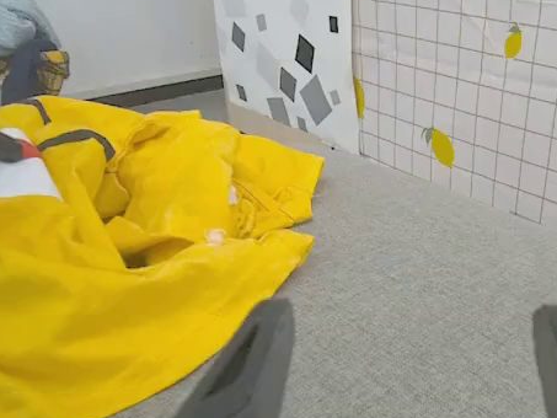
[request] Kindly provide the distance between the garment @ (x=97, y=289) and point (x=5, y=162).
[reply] 8.8 cm
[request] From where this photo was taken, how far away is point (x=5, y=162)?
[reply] 30.2 cm
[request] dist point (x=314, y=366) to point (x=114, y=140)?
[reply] 19.3 cm
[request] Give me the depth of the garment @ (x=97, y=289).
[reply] 25.2 cm
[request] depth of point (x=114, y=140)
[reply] 37.2 cm
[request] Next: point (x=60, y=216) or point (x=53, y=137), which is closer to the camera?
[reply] Point (x=60, y=216)
